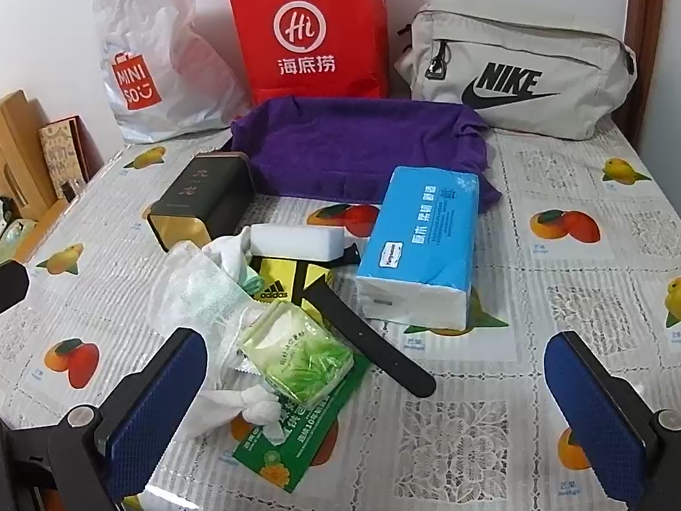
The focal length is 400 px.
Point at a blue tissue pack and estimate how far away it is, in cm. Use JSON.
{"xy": [419, 246], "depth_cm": 31.9}
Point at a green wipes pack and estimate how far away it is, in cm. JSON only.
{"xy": [296, 350], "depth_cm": 27.9}
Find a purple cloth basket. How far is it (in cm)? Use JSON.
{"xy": [361, 139], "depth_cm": 57.0}
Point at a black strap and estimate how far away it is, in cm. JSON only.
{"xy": [368, 338], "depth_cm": 31.1}
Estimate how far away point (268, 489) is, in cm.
22.3
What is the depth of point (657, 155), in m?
0.622
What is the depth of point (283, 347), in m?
0.280
